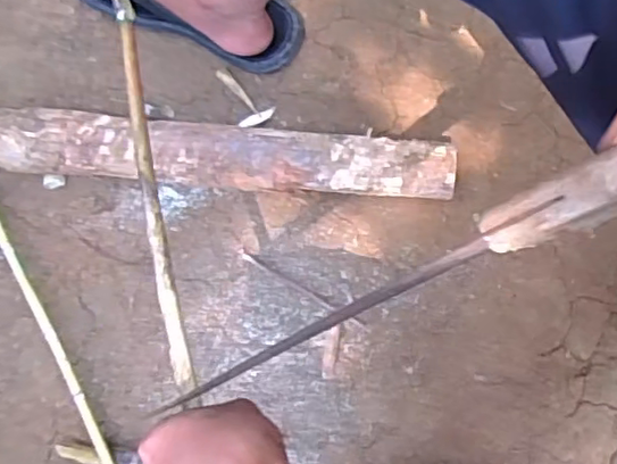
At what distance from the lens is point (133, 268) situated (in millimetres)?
741

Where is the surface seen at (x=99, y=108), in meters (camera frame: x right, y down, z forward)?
(-0.227, -0.137, 0.774)

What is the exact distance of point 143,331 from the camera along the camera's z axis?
0.735 meters

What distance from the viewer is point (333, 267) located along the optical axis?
71.8 cm

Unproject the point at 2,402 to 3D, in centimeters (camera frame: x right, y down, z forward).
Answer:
(-30.1, 16.7, 73.6)

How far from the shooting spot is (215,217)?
747 mm

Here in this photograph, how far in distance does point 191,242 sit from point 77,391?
178mm

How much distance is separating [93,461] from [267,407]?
172 mm

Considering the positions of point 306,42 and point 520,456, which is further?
point 306,42

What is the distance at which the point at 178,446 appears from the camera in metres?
0.421

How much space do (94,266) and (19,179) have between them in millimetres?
133

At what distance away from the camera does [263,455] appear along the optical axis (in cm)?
39.4

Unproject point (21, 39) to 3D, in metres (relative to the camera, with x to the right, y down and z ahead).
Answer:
(-0.324, -0.221, 0.807)

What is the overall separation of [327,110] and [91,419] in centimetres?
39.2

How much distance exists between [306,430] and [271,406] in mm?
42

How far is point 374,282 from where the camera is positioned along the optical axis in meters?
0.712

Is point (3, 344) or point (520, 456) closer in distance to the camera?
point (520, 456)

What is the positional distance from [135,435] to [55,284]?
0.578 feet

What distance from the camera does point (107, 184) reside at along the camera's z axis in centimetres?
76.0

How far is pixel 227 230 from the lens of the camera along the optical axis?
0.742 meters

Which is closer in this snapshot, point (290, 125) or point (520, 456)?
point (520, 456)
